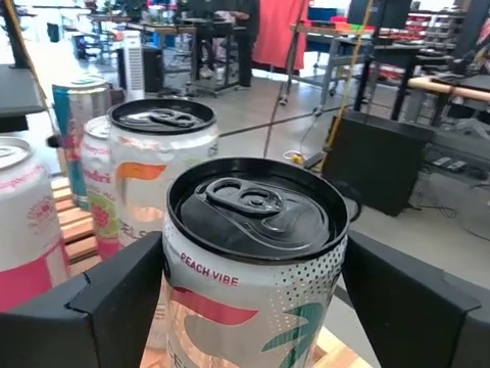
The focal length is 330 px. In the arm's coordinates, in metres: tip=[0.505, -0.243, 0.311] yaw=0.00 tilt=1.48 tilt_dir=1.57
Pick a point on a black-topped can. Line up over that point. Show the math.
Black-topped can: at (251, 255)
Spot straight below the gripper: (255, 241)
Gap right in the image ≈ -0.005 m
Gap up in the image ≈ -0.027 m
Image right, in the arm's axes = (cos(yaw), sin(yaw)) = (cos(0.00), sin(0.00)) = (1.000, 0.000)
Image up, in the arm's axes = (-sin(yaw), cos(yaw)) = (0.000, 1.000)
Move = gap right * image right + gap up * image up = -0.005 * (1.000, 0.000) + (-0.027) * (0.000, 1.000) = (-0.005, -0.027) m
Goal = tip + move = (0.505, -0.243) + (-0.005, -0.027) = (0.500, -0.270) m
Distance to move = sqrt((-0.005)^2 + (-0.027)^2) = 0.027 m
Lined up already (within 0.02 m)? 0.027 >= 0.02, so no
